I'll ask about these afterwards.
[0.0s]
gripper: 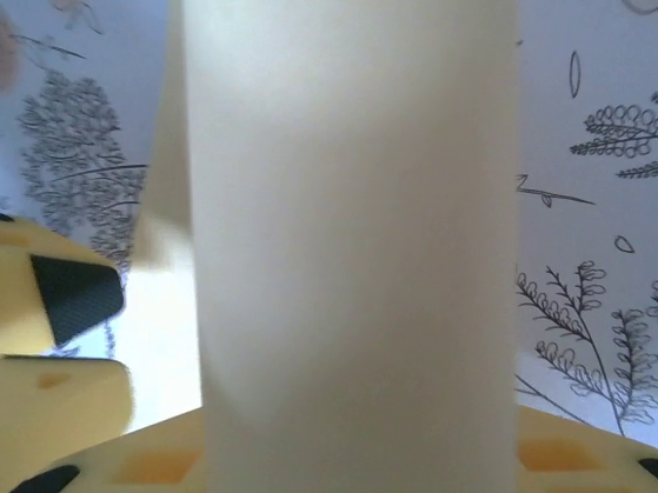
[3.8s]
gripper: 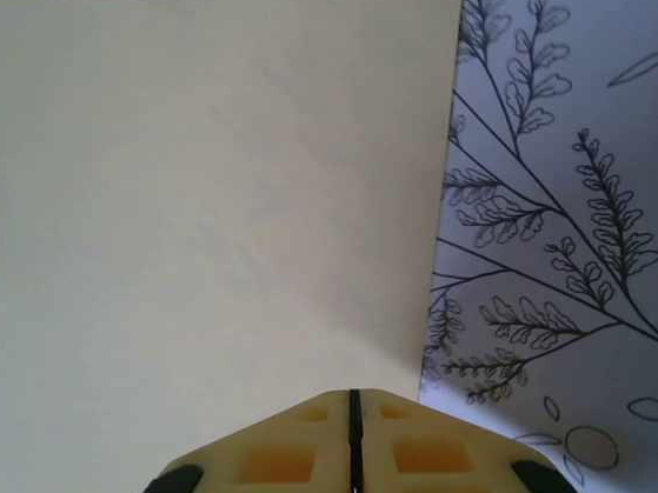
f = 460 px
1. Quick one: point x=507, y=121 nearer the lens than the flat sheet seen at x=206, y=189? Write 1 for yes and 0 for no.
1
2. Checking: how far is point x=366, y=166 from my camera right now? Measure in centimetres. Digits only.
9.9
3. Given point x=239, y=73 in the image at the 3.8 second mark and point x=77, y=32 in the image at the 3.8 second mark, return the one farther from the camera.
point x=77, y=32 in the image at the 3.8 second mark
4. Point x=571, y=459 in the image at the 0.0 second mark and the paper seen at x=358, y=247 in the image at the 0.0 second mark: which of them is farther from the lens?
point x=571, y=459 in the image at the 0.0 second mark
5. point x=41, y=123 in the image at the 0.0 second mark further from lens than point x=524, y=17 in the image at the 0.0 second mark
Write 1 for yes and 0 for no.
1
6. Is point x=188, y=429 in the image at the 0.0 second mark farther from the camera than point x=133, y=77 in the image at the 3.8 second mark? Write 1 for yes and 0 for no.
0
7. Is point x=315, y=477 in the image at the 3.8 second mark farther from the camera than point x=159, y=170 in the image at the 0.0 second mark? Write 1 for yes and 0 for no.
0
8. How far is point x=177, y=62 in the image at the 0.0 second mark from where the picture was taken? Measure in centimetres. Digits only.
12.6
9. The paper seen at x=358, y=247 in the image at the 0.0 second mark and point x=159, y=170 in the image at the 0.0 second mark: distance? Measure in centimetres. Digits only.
10.8
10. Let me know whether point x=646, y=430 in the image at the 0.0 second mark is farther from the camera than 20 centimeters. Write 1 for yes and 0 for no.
0
